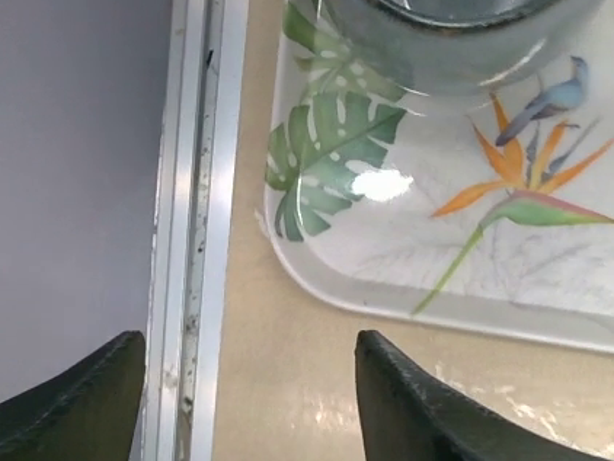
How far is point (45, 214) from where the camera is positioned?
208mm

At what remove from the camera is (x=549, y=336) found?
23.9cm

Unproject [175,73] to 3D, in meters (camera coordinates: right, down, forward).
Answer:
(-0.067, -0.079, 0.285)

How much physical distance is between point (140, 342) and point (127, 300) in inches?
5.73

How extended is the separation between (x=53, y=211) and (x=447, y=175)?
16.0cm

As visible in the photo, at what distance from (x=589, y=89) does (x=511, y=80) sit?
0.03 metres

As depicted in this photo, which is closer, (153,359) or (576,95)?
(576,95)

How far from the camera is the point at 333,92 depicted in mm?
248

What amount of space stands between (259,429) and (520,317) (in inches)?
5.19

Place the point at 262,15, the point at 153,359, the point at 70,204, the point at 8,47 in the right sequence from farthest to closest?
1. the point at 153,359
2. the point at 262,15
3. the point at 70,204
4. the point at 8,47

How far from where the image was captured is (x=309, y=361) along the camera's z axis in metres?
0.27

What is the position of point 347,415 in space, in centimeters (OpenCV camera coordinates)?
(1.9, 8.7, 26.5)

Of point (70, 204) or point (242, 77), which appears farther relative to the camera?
point (242, 77)

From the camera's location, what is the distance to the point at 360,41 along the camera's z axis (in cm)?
18.7

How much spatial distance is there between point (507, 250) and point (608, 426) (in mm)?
89

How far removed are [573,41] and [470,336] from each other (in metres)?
0.13

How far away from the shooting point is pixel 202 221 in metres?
0.29

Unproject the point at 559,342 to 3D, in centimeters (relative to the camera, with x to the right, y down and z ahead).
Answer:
(10.4, 4.7, 23.7)

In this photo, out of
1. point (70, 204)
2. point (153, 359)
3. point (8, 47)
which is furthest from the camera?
point (153, 359)

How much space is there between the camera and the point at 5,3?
0.18 m

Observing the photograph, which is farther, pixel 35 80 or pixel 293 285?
pixel 293 285

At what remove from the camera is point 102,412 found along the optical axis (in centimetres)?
10.9

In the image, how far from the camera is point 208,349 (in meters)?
0.29
